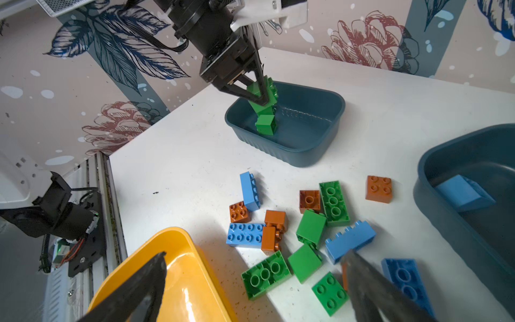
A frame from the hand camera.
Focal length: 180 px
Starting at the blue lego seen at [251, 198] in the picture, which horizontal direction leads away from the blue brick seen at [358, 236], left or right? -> Left
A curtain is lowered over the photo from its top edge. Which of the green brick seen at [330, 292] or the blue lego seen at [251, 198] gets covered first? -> The blue lego
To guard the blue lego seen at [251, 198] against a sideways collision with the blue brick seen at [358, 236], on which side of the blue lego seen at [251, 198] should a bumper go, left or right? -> Right
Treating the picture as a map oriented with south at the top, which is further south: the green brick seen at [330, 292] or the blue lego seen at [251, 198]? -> The blue lego
